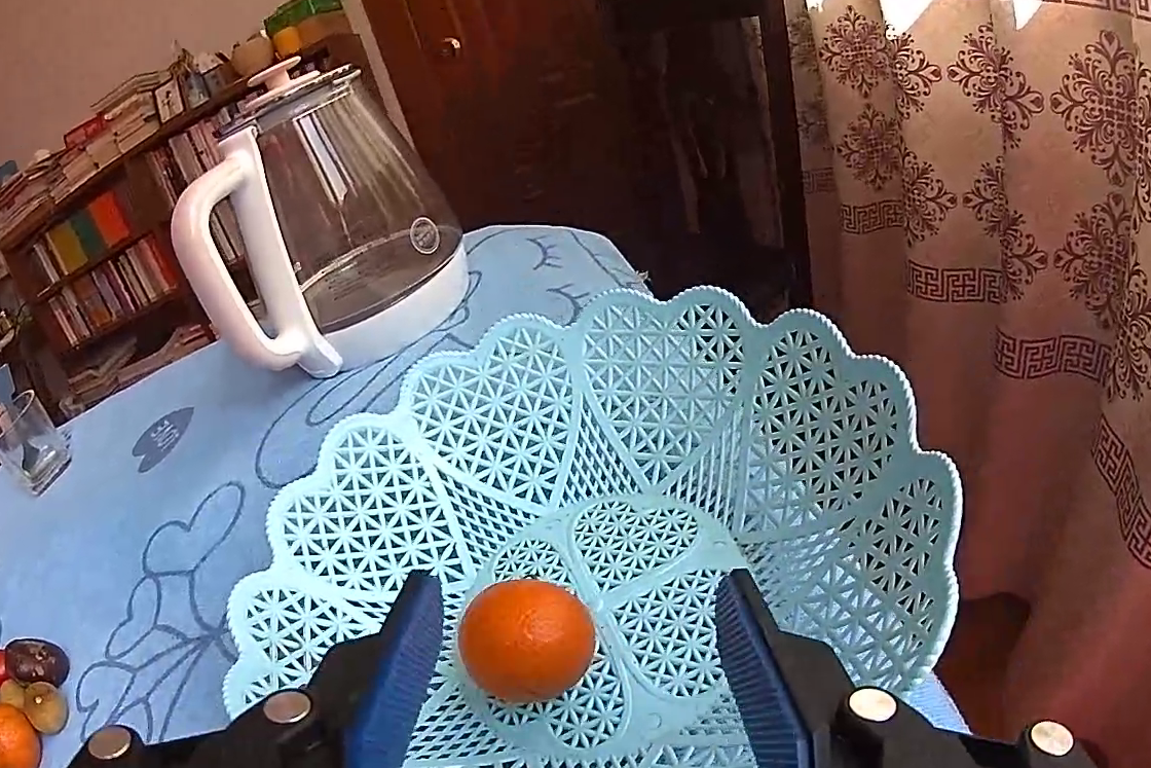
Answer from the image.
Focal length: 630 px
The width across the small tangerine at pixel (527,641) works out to 0.039 metres.
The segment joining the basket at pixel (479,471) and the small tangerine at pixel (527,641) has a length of 0.103 metres.
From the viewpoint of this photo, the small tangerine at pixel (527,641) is 0.162 metres away.
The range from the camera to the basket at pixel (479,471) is 0.253 metres.
